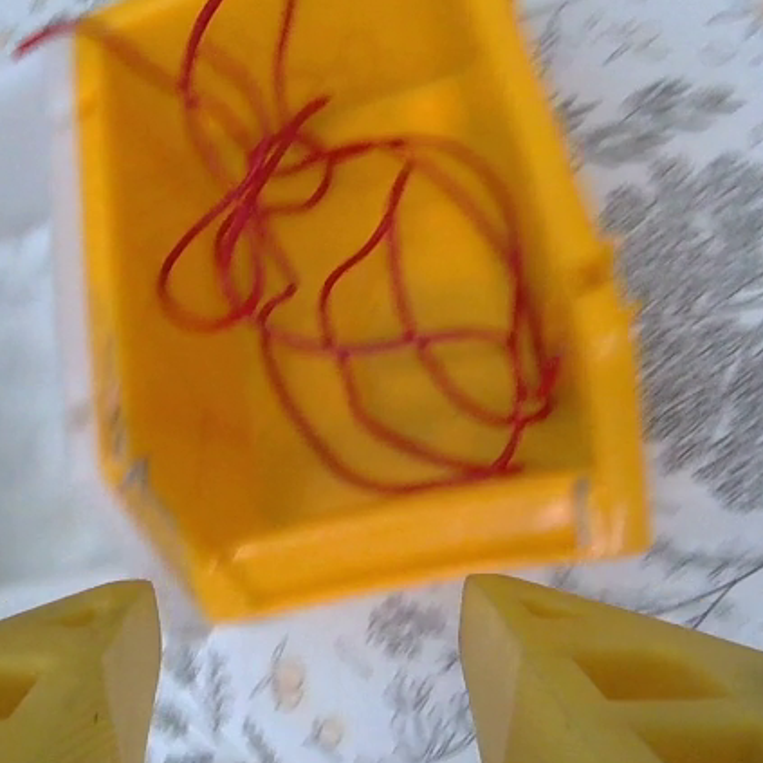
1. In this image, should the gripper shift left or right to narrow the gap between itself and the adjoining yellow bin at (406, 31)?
right
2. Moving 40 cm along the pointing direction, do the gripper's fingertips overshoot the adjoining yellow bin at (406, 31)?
yes
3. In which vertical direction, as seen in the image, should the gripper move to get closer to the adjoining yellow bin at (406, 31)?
up
